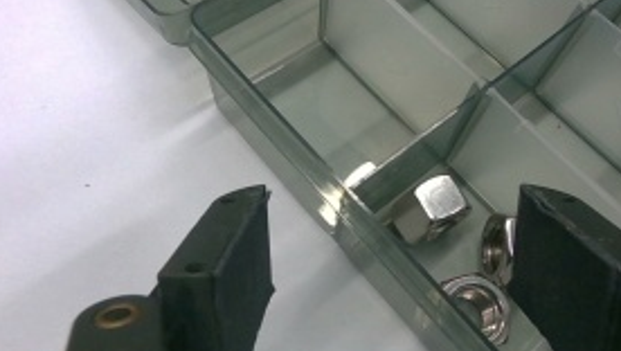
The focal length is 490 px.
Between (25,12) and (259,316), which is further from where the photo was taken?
(25,12)

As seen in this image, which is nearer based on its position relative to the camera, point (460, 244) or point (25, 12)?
point (460, 244)

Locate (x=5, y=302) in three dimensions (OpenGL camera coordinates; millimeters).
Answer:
(-82, -34, -138)

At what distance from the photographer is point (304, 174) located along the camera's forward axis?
0.120 meters

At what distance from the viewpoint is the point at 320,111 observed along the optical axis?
168 millimetres

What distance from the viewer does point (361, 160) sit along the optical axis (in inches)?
6.30

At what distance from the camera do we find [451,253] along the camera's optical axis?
147 millimetres

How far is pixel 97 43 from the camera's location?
179 millimetres

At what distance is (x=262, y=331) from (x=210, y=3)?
91mm

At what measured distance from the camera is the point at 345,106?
0.169 metres

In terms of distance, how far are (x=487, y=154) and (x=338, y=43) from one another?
0.216ft

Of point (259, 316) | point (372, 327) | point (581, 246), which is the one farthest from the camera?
point (372, 327)

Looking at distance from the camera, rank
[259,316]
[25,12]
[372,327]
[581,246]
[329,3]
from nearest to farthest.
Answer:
[581,246]
[259,316]
[372,327]
[329,3]
[25,12]

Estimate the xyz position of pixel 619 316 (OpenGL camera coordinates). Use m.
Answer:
(0.044, -0.020, -0.065)

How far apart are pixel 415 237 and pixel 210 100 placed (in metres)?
0.084

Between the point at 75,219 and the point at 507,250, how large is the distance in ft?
0.417

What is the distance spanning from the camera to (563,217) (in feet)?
0.257

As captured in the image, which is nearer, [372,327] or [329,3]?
[372,327]

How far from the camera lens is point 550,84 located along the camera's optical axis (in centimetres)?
16.5

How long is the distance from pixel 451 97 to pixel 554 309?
74mm

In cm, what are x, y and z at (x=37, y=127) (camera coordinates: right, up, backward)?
(-8.6, 1.5, -16.3)

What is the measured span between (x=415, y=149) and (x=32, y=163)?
11.6cm

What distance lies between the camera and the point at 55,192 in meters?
0.153
